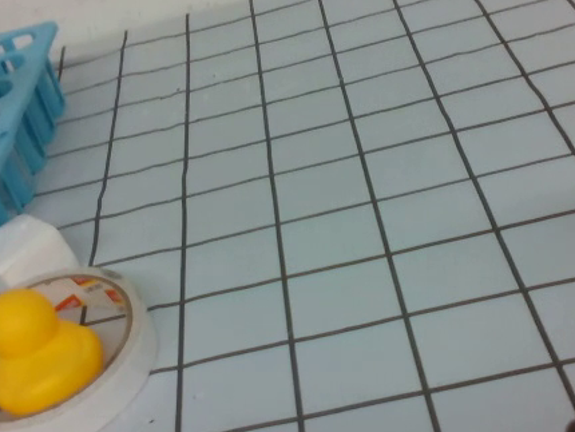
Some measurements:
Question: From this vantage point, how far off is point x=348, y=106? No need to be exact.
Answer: 45 cm.

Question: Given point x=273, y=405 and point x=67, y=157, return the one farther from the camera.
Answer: Point x=67, y=157.

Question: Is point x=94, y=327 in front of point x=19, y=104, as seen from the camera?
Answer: Yes.

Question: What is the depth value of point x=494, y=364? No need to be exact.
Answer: 30 cm.

